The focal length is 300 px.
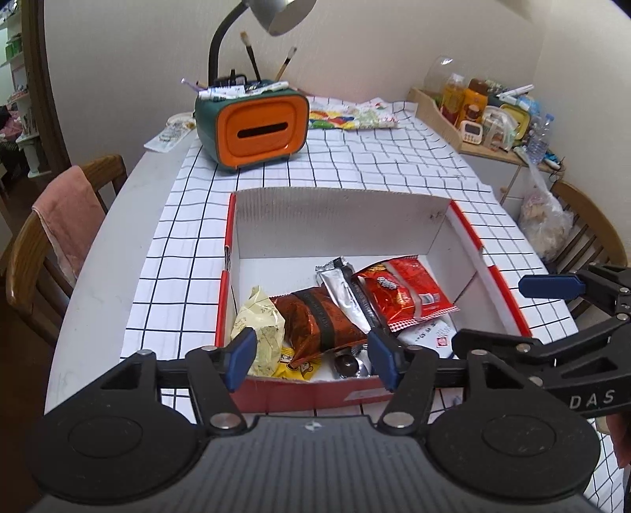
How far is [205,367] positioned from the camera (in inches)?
3.26

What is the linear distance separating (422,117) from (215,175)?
27.14 inches

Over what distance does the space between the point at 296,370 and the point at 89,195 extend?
0.579 meters

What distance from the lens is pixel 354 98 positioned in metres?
0.879

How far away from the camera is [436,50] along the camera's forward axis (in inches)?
29.61

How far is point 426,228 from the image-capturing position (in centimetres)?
38.9

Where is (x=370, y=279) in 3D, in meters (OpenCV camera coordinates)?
(0.068, 0.020, 0.344)

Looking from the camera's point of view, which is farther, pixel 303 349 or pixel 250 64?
pixel 250 64

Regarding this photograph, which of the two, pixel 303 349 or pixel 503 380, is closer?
pixel 503 380

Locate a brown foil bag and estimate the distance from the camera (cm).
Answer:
[320, 316], 27.6 cm

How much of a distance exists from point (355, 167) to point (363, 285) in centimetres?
33.3

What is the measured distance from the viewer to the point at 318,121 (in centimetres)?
70.5

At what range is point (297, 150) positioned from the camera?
568 mm

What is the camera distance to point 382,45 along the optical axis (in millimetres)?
741

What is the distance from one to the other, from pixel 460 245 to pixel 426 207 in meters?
0.068

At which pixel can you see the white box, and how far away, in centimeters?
(339, 213), 35.8 centimeters

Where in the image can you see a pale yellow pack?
(260, 324)

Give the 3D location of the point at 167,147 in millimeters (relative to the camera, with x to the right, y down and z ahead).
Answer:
(-336, -267, 594)

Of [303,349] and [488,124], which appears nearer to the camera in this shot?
[303,349]

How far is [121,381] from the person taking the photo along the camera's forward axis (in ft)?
0.237
